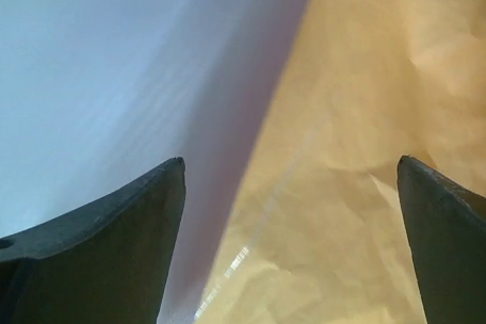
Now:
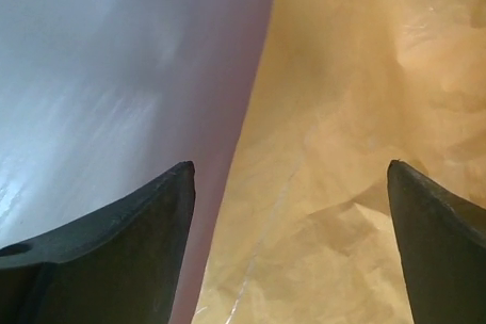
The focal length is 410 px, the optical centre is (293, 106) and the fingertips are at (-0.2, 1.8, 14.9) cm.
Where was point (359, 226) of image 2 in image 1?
[374, 197]
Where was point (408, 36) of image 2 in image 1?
[420, 41]
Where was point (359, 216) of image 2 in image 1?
[375, 187]
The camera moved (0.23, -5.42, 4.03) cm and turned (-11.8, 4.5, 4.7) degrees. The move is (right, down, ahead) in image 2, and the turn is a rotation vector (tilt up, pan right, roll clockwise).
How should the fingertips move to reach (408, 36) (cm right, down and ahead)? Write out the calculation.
Same point in image 1: (420, 41)
Lens distortion: small
With the camera's turn undone = (420, 41) rotated by (11.8, -4.5, -4.7) degrees = (382, -57)
Parallax in y = -57 - 36 = -93 px
Pixels from centre = -57 - 106 = -163 px
Depth = (focal length × move down - pixels from centre × move ahead) / parallax = (410 × (-5.42) - (-163) × 4.03) / (-93) = (-2222.2 - (-656.89)) / (-93) = -1565.31 / (-93) = 16.8 cm
Right of the camera = (x - centre x) × depth / focal length = (408 - 293) × 16.8 / 410 = 4.7 cm
Down from the camera = (y - centre y) × depth / focal length = (36 - 106) × 16.8 / 410 = -2.9 cm
From the fingertips = (right, down, depth) - fingertips = (4.7, -2.9, 16.8) - (-0.2, 1.8, 14.9) = (4.9, -4.7, 1.9) cm
Would the fingertips close on that exact spot? no
